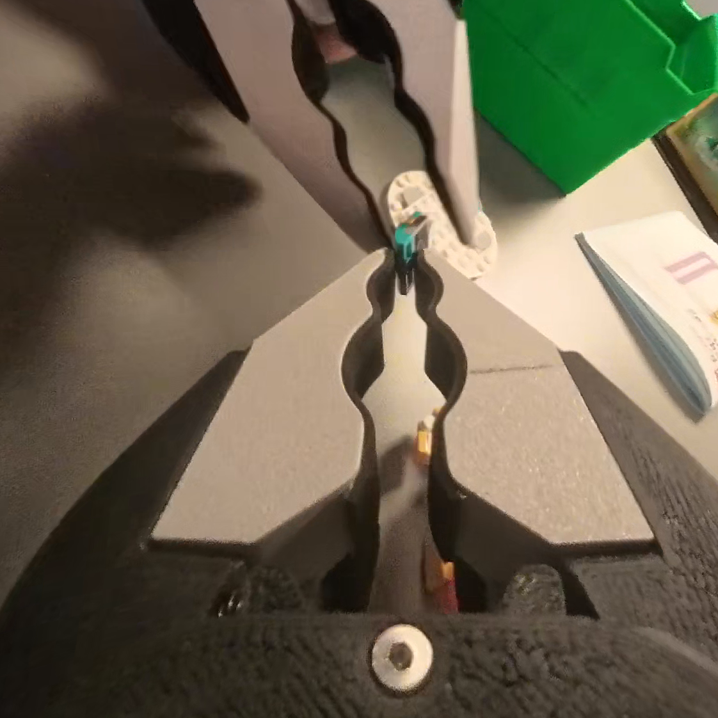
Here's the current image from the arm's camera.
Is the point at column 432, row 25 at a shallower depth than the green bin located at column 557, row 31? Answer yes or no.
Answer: Yes
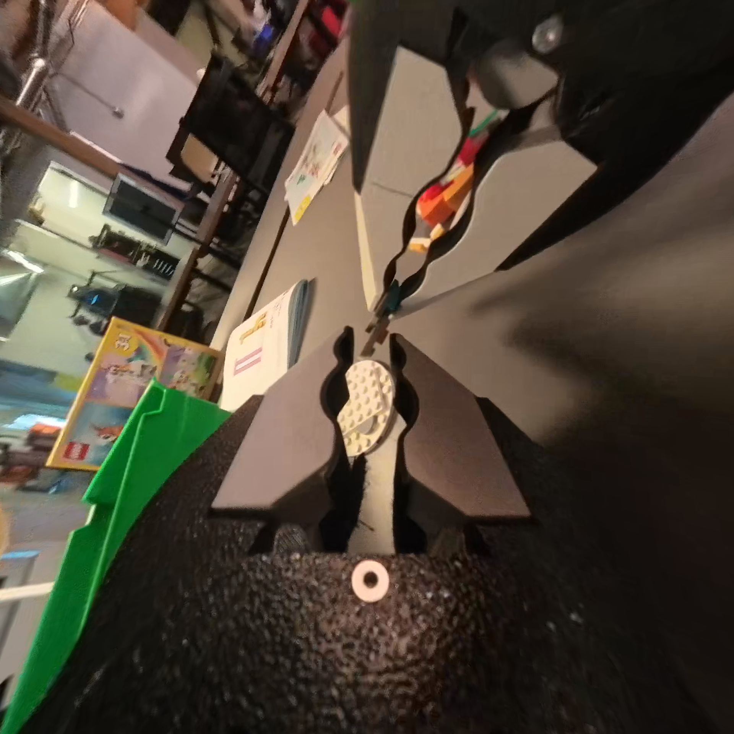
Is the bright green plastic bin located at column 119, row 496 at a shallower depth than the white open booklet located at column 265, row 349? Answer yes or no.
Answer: Yes
